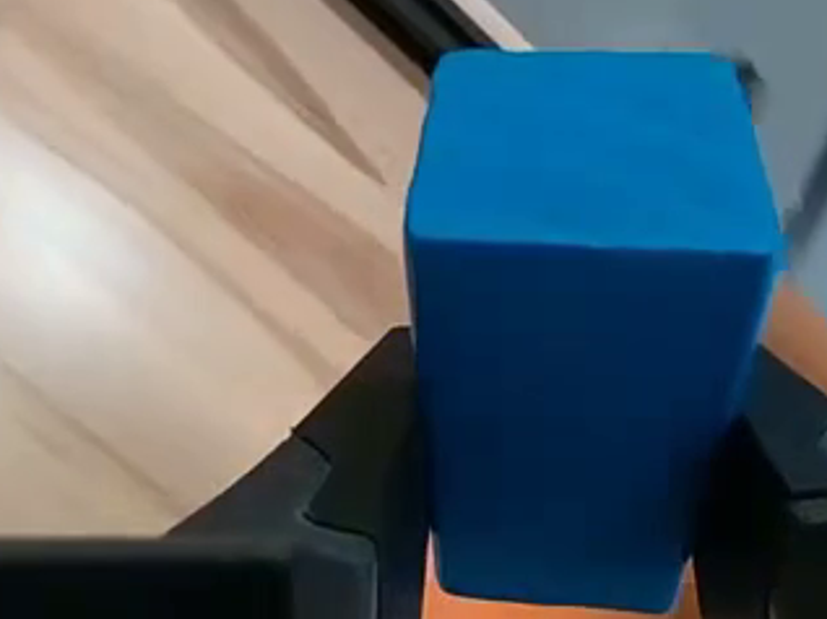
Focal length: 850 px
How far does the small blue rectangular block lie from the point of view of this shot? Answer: about 7.1 centimetres
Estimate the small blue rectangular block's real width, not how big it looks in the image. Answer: about 2.9 centimetres
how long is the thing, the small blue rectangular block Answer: about 6.2 centimetres
